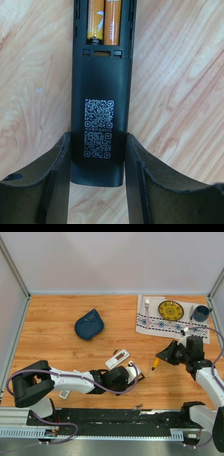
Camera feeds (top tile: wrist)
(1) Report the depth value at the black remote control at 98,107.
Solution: 13.3 cm
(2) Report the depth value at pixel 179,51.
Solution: 14.3 cm
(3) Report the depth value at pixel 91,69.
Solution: 12.9 cm
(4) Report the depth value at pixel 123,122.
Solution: 13.6 cm
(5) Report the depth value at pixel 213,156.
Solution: 15.7 cm
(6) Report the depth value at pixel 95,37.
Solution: 12.6 cm
